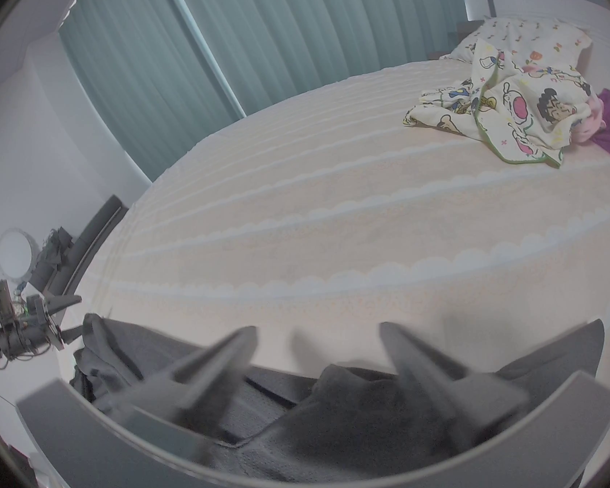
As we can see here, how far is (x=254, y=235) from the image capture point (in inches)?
7.78

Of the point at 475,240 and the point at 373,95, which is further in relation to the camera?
the point at 373,95

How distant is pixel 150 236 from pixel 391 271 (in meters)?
0.460

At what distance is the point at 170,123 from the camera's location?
4.235 ft

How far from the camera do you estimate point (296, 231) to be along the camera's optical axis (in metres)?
0.177

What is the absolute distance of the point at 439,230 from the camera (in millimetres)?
119

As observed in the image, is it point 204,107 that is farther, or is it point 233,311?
point 204,107

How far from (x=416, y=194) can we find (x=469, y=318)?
0.359 ft

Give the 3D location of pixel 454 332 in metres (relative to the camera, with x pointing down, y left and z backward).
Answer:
(0.050, -0.082, -0.080)

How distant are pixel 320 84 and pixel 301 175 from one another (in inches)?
50.55

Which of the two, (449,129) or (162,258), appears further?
(162,258)

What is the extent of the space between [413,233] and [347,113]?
362 mm

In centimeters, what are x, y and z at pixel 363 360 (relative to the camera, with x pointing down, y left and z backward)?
(6.5, -3.2, -9.3)

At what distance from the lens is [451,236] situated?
0.112 metres

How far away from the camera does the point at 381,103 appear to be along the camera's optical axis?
1.073 ft

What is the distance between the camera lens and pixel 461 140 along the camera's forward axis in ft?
0.544

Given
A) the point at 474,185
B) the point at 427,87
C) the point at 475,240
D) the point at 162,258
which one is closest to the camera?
the point at 475,240

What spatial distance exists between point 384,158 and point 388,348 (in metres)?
0.199

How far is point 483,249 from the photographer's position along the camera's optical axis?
0.315 feet

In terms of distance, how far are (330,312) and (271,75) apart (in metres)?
1.524

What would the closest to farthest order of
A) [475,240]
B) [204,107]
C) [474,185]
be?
[475,240] < [474,185] < [204,107]

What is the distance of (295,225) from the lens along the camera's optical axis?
18.3 centimetres

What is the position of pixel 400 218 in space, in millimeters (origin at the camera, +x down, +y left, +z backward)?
(-20, -77, -139)
